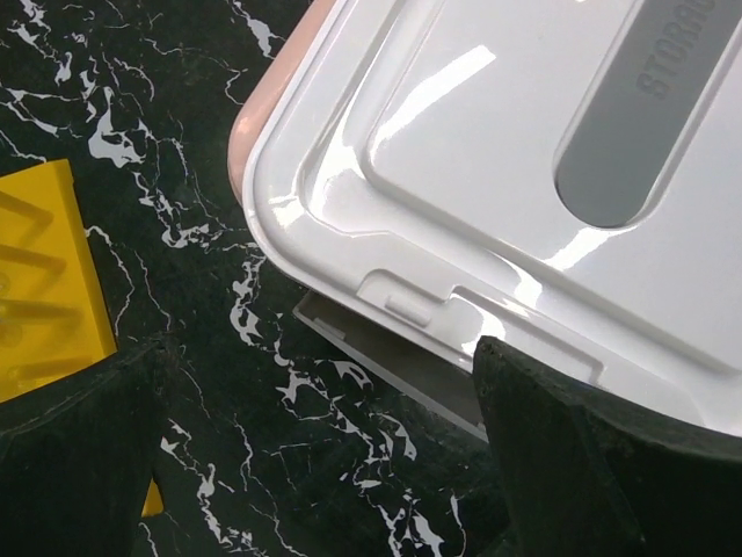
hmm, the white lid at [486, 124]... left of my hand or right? right
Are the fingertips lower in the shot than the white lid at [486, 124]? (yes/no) yes
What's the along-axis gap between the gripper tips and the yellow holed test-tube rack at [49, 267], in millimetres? 118
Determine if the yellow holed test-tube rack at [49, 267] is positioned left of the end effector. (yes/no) yes
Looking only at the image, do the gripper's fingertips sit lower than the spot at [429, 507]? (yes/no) no
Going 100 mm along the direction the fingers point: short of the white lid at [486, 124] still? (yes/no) no
